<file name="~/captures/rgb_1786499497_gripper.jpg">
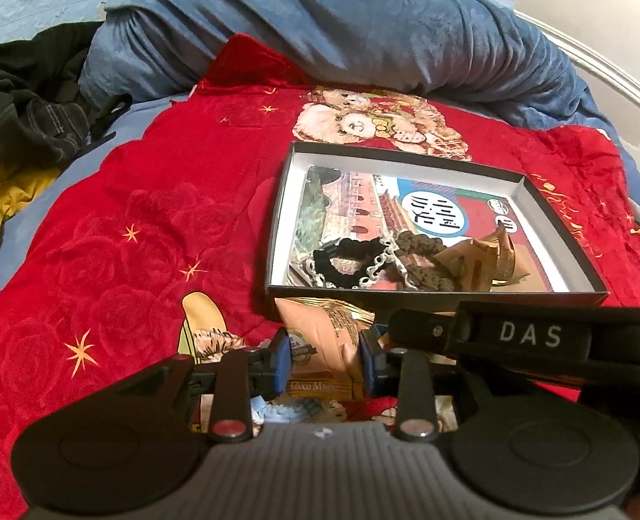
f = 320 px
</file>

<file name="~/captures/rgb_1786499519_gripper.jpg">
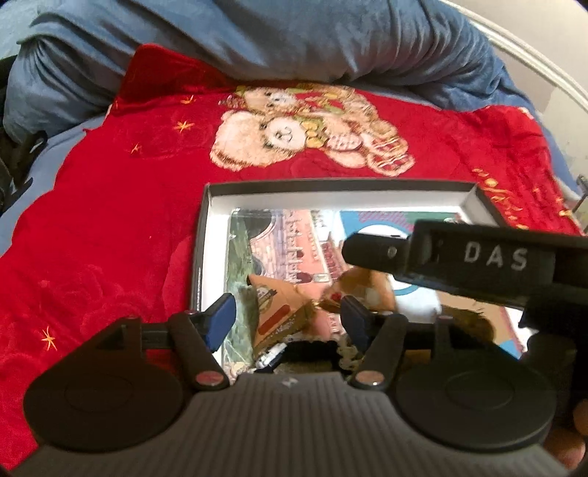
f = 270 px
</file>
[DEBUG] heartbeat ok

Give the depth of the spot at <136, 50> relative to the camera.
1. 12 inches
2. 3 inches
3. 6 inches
1
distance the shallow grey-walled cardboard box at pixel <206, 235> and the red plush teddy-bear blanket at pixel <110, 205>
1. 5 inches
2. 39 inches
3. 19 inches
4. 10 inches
1
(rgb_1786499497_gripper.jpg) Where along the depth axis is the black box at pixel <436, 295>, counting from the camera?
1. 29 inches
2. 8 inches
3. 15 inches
2
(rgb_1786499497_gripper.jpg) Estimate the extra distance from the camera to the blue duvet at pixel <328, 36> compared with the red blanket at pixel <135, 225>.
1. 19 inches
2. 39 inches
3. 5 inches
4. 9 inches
4
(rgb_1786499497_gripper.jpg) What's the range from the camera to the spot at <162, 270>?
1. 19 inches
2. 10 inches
2
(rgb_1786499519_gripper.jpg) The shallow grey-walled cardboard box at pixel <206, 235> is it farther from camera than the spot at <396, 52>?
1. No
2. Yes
1
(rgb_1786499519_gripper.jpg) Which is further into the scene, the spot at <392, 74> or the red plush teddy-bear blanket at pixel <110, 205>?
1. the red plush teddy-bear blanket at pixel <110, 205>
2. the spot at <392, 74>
2
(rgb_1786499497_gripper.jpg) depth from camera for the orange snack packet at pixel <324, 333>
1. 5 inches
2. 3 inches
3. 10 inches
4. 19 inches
1
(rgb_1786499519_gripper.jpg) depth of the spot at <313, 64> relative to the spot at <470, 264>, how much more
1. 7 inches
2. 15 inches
2
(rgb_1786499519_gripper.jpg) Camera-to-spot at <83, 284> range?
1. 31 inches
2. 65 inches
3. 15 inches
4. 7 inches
4
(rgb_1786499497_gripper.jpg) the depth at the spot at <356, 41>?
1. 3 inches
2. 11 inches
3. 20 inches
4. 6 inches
3
